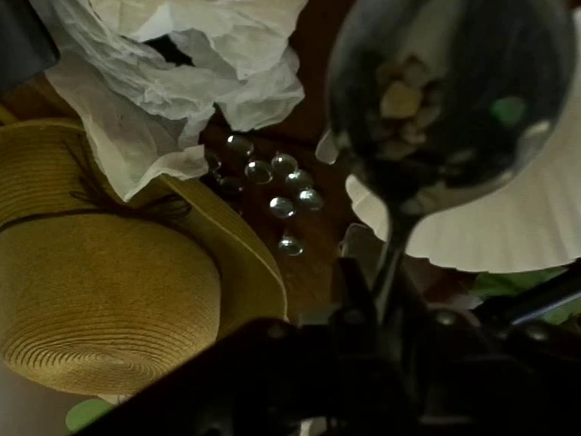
Query: Looking at this photo, is the spot at (70, 35) or the spot at (307, 290) farther from where the picture was taken? Reply in plain English.
Result: Given the spot at (70, 35) and the spot at (307, 290), the farther one from the lens is the spot at (307, 290).
Query: Looking at this photo, is the spot at (67, 316) or the spot at (362, 200) farther from where the picture was taken? Reply in plain English.
Result: Given the spot at (67, 316) and the spot at (362, 200), the farther one from the lens is the spot at (67, 316).
Query: Looking at this photo, is the spot at (507, 230) or the spot at (511, 361) farther from where the picture was taken? Reply in plain English.
Result: Given the spot at (507, 230) and the spot at (511, 361), the farther one from the lens is the spot at (507, 230).
Query: Looking at this photo, what's the depth of the spot at (501, 193)? Reply in plain English.
Result: The spot at (501, 193) sits 34.4 centimetres from the camera.
Query: Estimate the distance that separates the spot at (67, 316) and the spot at (70, 35). Reply in plain English.
Result: The actual distance between the spot at (67, 316) and the spot at (70, 35) is close to 18.2 centimetres.
Query: What's the spatial distance between the spot at (507, 230) and the spot at (511, 361)? Reply in plain English.
Result: The distance of the spot at (507, 230) from the spot at (511, 361) is about 25.6 centimetres.
Query: I'm wondering how far the spot at (501, 193) is from the spot at (307, 290). Reply in plain English.
Result: Taking depth into account, the spot at (307, 290) and the spot at (501, 193) are 22.9 centimetres apart.
